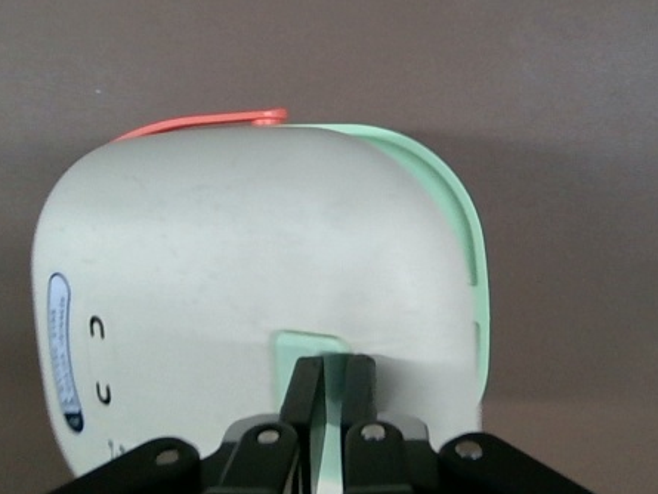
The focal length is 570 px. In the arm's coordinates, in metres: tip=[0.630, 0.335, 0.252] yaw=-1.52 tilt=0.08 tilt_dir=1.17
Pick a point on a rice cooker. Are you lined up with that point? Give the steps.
Rice cooker: pixel (252, 266)
Going straight down, the gripper lands at: (390, 221)
Gap right in the picture ~ -0.028 m
Gap up in the picture ~ 0.026 m (as if seen from straight overhead; perspective puts the point's pixel below the landing spot)
Picture right, in the arm's axes = (cos(yaw), sin(yaw)) = (cos(-1.52), sin(-1.52)) = (0.051, -0.999)
Picture up, in the arm's axes = (-sin(yaw), cos(yaw)) = (0.999, 0.051)
Move = gap right * picture right + gap up * picture up = -0.028 * (0.051, -0.999) + 0.026 * (0.999, 0.051) = (0.025, 0.029) m
New position = tip + move = (0.630, 0.335) + (0.025, 0.029) = (0.655, 0.364) m
Distance to move = sqrt(0.025**2 + 0.029**2) = 0.038 m
Lined up (within 0.02 m)? 0.038 >= 0.02, so no
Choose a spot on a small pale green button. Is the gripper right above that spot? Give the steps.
Small pale green button: pixel (318, 340)
Going straight down, the gripper lands at: (390, 221)
Gap right in the picture ~ -0.008 m
Gap up in the picture ~ 0.006 m (as if seen from straight overhead; perspective puts the point's pixel below the landing spot)
Picture right, in the arm's axes = (cos(yaw), sin(yaw)) = (cos(-1.52), sin(-1.52)) = (0.051, -0.999)
Picture up, in the arm's axes = (-sin(yaw), cos(yaw)) = (0.999, 0.051)
Move = gap right * picture right + gap up * picture up = -0.008 * (0.051, -0.999) + 0.006 * (0.999, 0.051) = (0.006, 0.008) m
New position = tip + move = (0.630, 0.335) + (0.006, 0.008) = (0.636, 0.343) m
Distance to move = sqrt(0.006**2 + 0.008**2) = 0.010 m
Lined up (within 0.02 m)? 0.010 < 0.02, so yes
